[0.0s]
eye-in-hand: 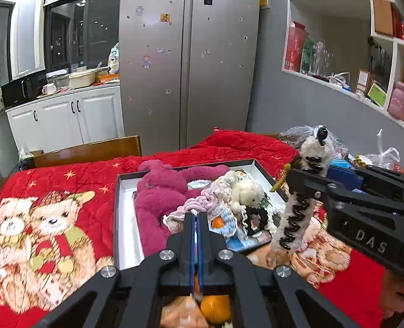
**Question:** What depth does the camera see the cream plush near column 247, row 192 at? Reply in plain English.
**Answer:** The distance between the lens and the cream plush near column 247, row 192 is 12.7 in.

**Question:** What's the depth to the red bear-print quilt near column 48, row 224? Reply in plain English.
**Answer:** Along the camera's viewing axis, the red bear-print quilt near column 48, row 224 is 10.3 in out.

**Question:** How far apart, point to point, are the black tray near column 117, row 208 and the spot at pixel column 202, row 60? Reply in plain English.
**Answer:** From the black tray near column 117, row 208 to the spot at pixel column 202, row 60 it is 42.1 in.

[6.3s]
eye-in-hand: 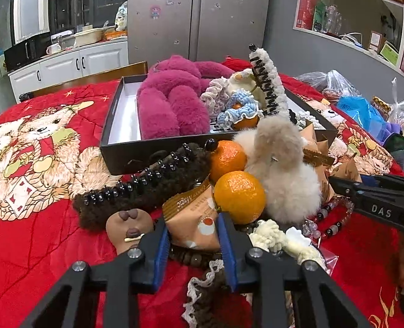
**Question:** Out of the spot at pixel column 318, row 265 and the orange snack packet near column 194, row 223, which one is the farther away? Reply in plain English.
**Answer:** Comparing the orange snack packet near column 194, row 223 and the spot at pixel column 318, row 265, the more distant object is the orange snack packet near column 194, row 223.

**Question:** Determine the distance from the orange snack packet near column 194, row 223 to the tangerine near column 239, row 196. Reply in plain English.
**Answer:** The distance from the orange snack packet near column 194, row 223 to the tangerine near column 239, row 196 is 1.4 in.

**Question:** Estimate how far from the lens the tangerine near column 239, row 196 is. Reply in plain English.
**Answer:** In camera coordinates, the tangerine near column 239, row 196 has a depth of 4.8 in.

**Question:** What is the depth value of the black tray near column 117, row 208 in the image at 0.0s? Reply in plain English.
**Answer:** The black tray near column 117, row 208 in the image at 0.0s appears at a camera distance of 11.5 in.

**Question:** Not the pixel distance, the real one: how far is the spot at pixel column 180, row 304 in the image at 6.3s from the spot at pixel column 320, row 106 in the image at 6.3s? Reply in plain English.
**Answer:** Measured point to point, the spot at pixel column 180, row 304 in the image at 6.3s and the spot at pixel column 320, row 106 in the image at 6.3s are 17.0 in apart.

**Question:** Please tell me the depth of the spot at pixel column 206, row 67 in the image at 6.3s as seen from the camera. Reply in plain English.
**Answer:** Measured from the camera, the spot at pixel column 206, row 67 in the image at 6.3s is 10.5 in away.

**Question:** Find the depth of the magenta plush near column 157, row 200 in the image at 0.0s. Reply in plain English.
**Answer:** The magenta plush near column 157, row 200 in the image at 0.0s appears at a camera distance of 10.6 in.

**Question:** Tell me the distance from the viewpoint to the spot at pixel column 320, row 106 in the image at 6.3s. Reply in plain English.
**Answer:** From the lens, the spot at pixel column 320, row 106 in the image at 6.3s is about 13.4 in away.

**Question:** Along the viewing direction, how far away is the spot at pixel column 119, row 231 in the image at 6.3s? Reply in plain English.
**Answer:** The range from the camera to the spot at pixel column 119, row 231 in the image at 6.3s is 4.3 in.

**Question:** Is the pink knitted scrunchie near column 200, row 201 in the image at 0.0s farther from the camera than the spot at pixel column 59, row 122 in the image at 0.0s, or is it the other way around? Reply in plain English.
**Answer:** Between the pink knitted scrunchie near column 200, row 201 in the image at 0.0s and the spot at pixel column 59, row 122 in the image at 0.0s, the object deeper in the scene is the spot at pixel column 59, row 122 in the image at 0.0s.

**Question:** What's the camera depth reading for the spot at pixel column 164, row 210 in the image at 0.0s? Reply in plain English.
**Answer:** Along the camera's viewing axis, the spot at pixel column 164, row 210 in the image at 0.0s is 10.4 in out.

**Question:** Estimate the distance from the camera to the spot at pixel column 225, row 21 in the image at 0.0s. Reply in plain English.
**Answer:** The depth at the spot at pixel column 225, row 21 in the image at 0.0s is 36.8 in.

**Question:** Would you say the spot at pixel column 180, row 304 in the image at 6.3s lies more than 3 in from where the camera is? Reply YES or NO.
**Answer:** YES

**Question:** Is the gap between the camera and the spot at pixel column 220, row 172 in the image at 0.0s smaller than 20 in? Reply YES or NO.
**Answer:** YES

